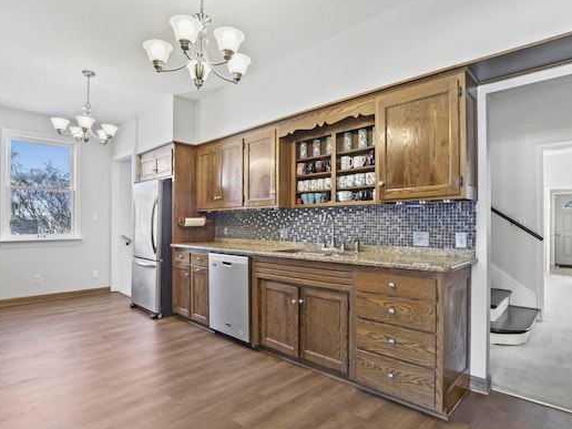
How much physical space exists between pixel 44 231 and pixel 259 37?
4.22 meters

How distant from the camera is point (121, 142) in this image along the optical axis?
539 centimetres

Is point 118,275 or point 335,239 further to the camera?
point 118,275

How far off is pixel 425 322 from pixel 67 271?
5068 millimetres

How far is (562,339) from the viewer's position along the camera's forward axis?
11.6 ft

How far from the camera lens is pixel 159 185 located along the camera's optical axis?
4.23m

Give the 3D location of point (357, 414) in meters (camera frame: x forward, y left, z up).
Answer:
(2.17, -0.43, -1.22)

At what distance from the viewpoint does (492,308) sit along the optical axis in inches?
142

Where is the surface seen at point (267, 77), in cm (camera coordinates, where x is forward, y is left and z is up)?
(365, 20, 144)

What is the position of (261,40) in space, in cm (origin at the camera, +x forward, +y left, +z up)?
(310, 23, 155)

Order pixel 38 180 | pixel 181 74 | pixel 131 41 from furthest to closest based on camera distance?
pixel 38 180 → pixel 181 74 → pixel 131 41

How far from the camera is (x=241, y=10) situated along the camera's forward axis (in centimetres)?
264

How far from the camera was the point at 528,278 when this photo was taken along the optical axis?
439 cm

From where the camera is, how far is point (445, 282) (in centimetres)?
213

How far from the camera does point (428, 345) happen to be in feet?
7.10

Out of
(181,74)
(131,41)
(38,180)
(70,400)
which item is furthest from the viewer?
(38,180)

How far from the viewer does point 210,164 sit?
427 centimetres

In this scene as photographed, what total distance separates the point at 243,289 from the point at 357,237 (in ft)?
3.75

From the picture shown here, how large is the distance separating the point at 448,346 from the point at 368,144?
163 centimetres

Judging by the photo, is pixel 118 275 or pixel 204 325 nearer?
pixel 204 325

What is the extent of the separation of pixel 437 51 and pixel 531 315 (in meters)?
3.04

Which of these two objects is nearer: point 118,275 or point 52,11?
point 52,11

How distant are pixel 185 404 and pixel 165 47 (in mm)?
2312
